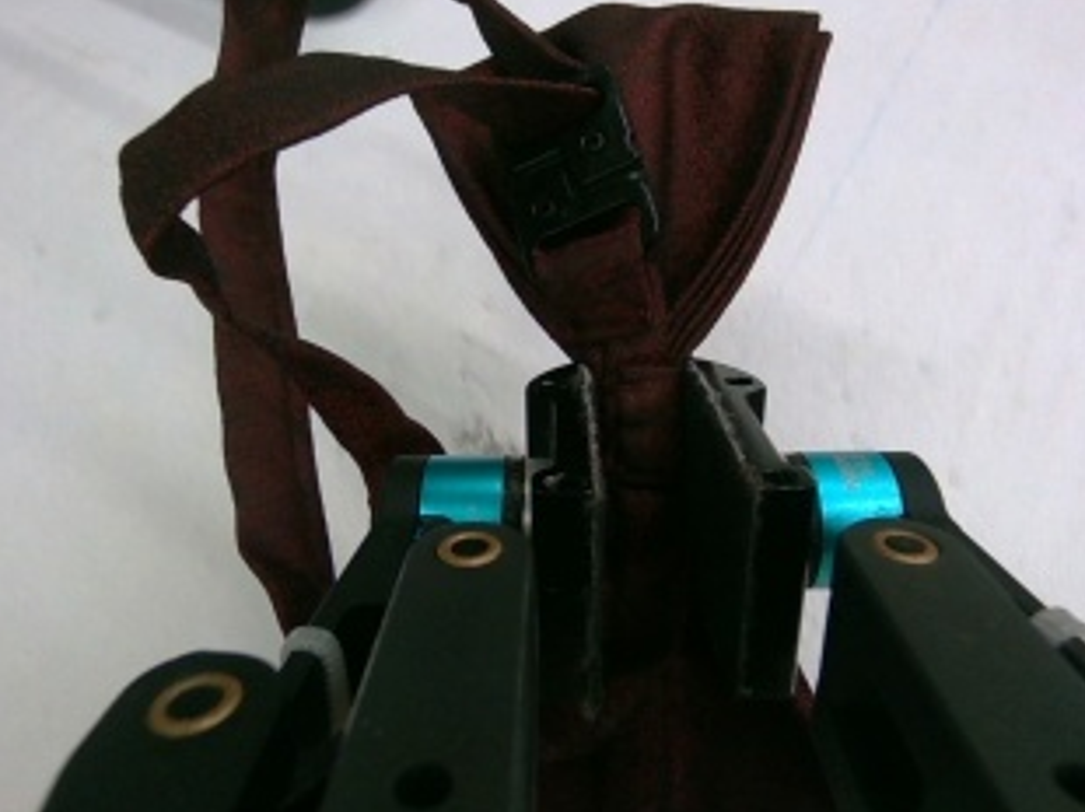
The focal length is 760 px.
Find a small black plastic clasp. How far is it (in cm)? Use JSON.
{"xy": [579, 176], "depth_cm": 9.3}
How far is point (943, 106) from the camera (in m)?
0.237
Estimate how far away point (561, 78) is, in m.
0.097
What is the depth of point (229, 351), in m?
0.110
